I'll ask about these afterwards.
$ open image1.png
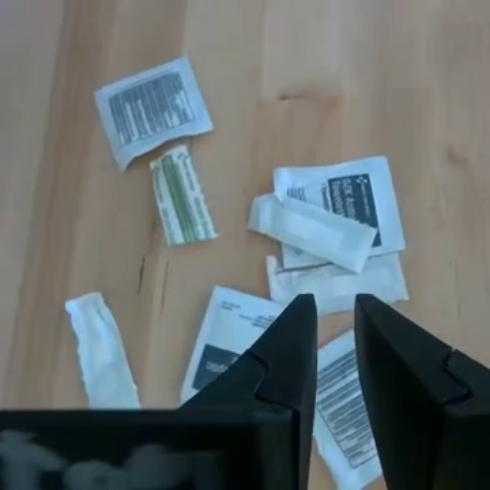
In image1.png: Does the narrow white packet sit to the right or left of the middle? left
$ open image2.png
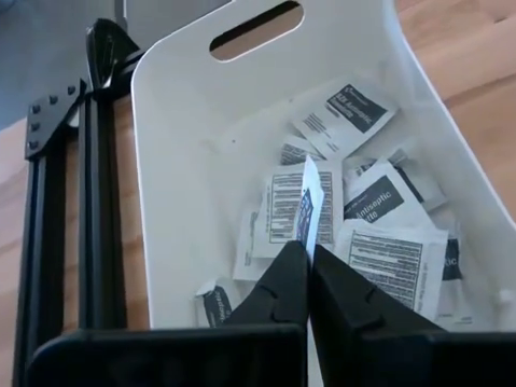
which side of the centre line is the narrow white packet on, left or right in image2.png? right
